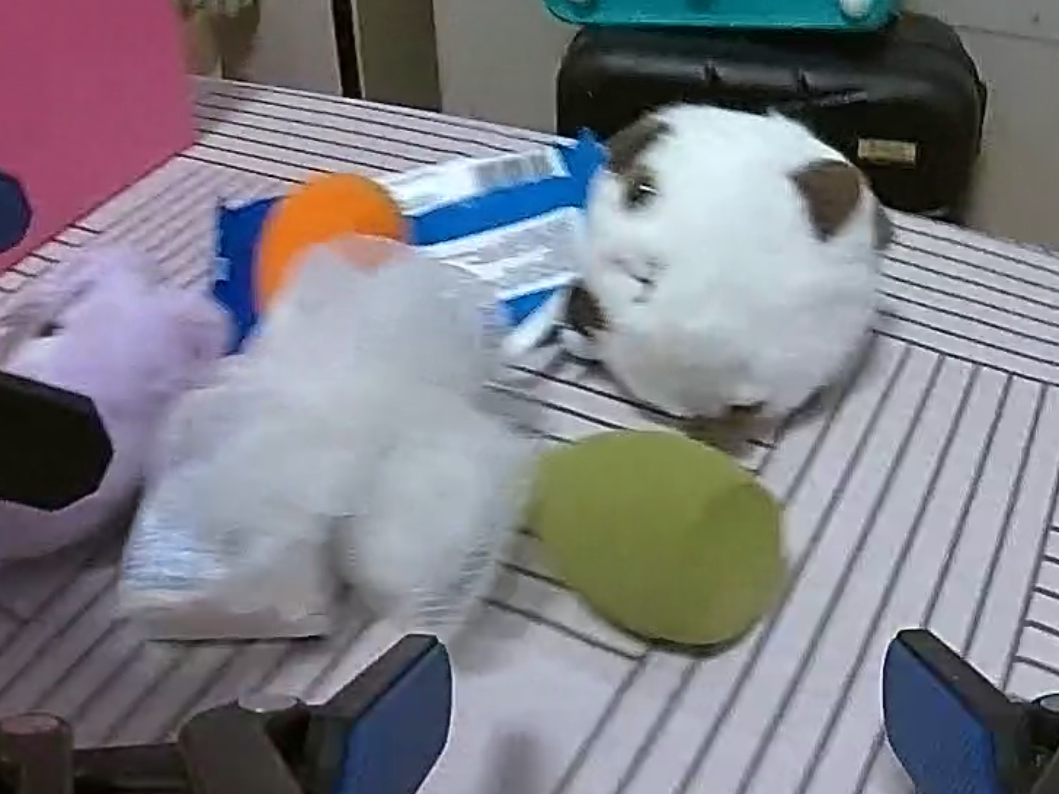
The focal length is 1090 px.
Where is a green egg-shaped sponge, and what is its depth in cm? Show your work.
Location: (652, 524)
Edge pixels: (531, 514), (783, 556)
Span in the image = √((783 − 531)² + (556 − 514)²) = 255 px
True span ≈ 4.9 cm
Depth = focal length × true span ÷ span in the image = 1090 × 4.9 ÷ 255 = 20.9 cm
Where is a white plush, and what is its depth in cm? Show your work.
Location: (733, 242)
Edge pixels: (585, 239), (875, 294)
Span in the image = √((875 − 585)² + (294 − 239)²) = 295 px
True span ≈ 6.7 cm
Depth = focal length × true span ÷ span in the image = 1090 × 6.7 ÷ 295 = 24.8 cm
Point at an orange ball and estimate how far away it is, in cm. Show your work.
Location: (336, 202)
Edge pixels: (254, 261), (387, 194)
Span in the image = √((387 − 254)² + (261 − 194)²) = 149 px
True span ≈ 3.8 cm
Depth = focal length × true span ÷ span in the image = 1090 × 3.8 ÷ 149 = 27.8 cm
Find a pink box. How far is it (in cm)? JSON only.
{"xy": [6, 32], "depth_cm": 28.9}
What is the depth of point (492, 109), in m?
1.108
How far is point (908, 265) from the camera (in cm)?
32.9
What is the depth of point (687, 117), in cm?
23.7
